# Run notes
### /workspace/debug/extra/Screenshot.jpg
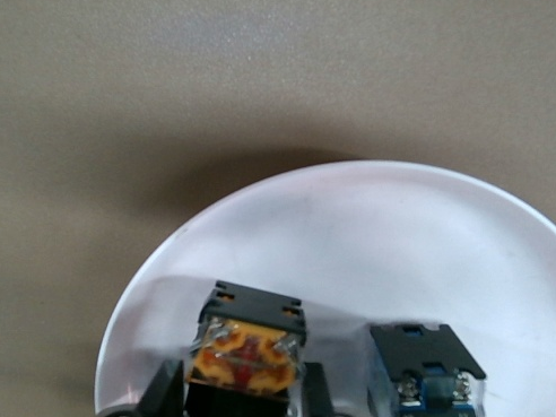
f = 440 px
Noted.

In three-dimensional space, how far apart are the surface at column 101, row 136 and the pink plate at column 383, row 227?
roughly 10.1 cm
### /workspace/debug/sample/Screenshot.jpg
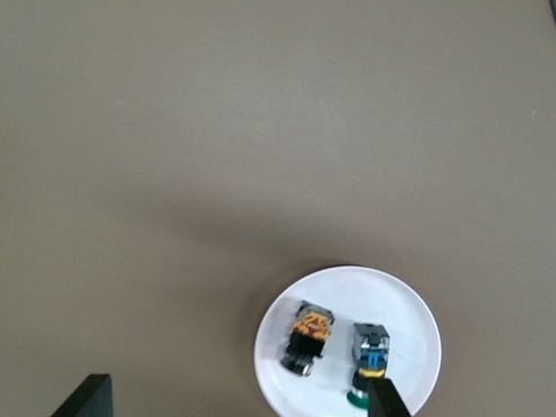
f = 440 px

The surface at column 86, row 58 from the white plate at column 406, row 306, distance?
roughly 39.8 cm
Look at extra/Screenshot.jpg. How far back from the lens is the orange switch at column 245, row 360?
roughly 13.1 cm
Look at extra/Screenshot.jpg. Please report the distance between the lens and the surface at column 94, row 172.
roughly 15.0 cm
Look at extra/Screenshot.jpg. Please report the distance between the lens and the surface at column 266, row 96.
roughly 14.5 cm
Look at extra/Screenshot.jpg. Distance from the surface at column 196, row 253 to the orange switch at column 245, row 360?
roughly 4.0 cm
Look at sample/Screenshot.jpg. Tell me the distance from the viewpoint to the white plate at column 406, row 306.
roughly 43.7 cm
